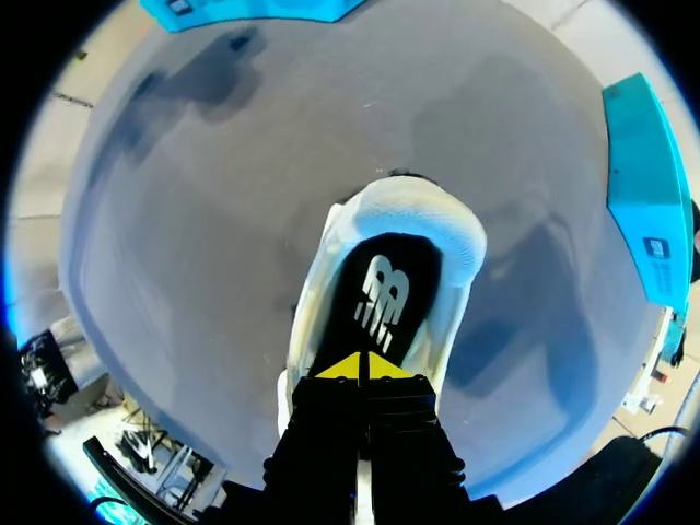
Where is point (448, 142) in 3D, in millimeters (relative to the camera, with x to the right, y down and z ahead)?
(70, -106, 163)

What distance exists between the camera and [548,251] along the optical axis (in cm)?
17.9

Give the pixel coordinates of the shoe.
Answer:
[407, 210]

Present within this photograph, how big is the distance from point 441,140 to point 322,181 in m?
0.10

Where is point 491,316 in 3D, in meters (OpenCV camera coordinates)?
(0.116, 0.044, 0.186)

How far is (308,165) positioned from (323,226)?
0.166 ft

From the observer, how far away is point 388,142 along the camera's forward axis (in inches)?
6.38

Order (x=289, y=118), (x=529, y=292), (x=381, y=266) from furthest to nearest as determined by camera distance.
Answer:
(x=529, y=292)
(x=289, y=118)
(x=381, y=266)

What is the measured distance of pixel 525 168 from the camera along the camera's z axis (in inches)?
6.57

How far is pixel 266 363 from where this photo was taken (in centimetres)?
18.6

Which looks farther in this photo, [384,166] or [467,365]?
[467,365]

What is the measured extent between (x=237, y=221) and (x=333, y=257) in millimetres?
128

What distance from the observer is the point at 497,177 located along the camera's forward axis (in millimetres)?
168

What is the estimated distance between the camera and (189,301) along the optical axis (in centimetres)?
17.6

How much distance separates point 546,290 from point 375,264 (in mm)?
190

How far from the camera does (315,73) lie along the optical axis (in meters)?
0.15

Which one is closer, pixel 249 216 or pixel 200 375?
pixel 249 216

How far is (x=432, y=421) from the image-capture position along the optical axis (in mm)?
60
